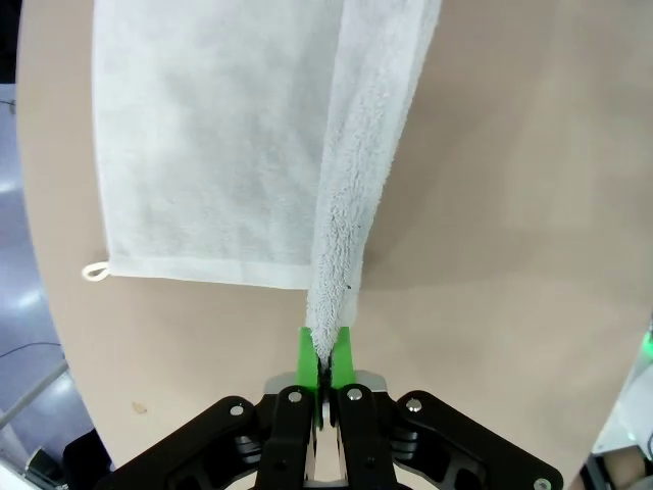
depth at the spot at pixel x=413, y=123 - 9 inches
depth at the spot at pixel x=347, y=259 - 5 inches
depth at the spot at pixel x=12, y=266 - 59 inches
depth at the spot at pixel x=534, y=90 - 8 inches
